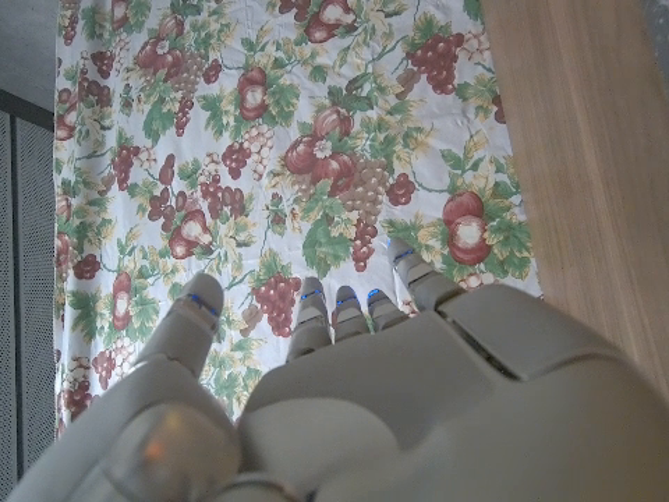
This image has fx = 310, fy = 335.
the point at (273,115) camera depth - 21 inches
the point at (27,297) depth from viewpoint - 45 inches
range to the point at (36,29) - 39 inches
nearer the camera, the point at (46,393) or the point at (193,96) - The point at (193,96)
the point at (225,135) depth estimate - 22 inches
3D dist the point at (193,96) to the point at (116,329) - 16 inches
